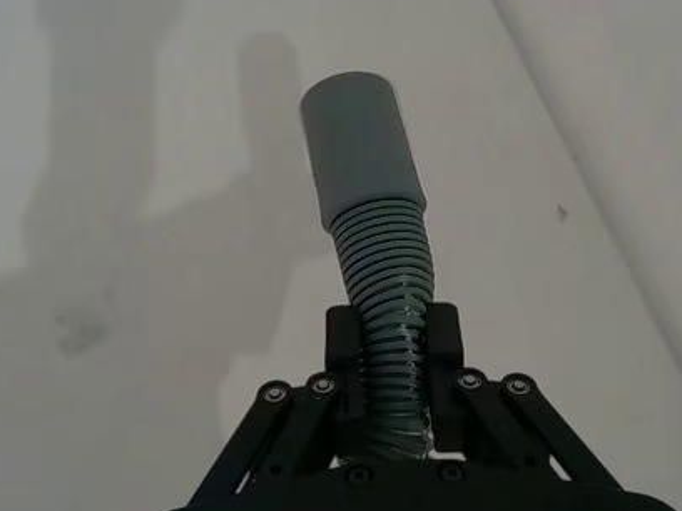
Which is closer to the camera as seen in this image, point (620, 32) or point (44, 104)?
point (44, 104)

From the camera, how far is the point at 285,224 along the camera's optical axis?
0.276 m

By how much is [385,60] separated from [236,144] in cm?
8.6

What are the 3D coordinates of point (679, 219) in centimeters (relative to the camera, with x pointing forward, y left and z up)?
(38.1, -20.1, 2.1)

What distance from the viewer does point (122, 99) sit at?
0.807 feet

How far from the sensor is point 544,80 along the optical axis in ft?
1.172

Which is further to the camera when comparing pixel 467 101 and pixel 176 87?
pixel 467 101

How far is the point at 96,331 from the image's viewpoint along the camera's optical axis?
24.2cm

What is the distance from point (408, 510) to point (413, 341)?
68 millimetres

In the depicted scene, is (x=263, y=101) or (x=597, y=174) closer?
(x=263, y=101)

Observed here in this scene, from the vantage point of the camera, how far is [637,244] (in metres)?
0.382

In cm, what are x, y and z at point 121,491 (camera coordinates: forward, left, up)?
(24.9, 8.2, -8.8)

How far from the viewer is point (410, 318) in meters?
0.172

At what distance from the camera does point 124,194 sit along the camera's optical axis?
24.5cm

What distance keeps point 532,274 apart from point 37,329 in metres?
0.234

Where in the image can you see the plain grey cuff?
(358, 147)

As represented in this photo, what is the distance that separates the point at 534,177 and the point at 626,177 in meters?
0.077

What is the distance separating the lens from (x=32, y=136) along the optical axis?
23.1cm
